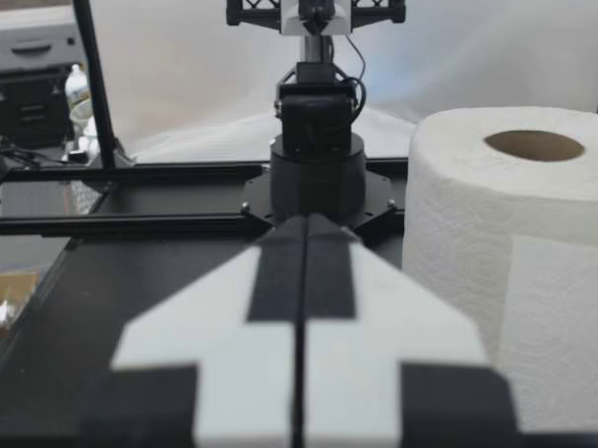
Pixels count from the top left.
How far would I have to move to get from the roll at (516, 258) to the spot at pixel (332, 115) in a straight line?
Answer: Approximately 56.1 cm
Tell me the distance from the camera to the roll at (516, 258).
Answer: Approximately 28.6 cm
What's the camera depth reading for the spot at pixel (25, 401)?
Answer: Approximately 54.9 cm
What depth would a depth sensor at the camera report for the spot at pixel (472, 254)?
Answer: Approximately 29.8 cm
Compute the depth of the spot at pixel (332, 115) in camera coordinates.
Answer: Approximately 82.1 cm
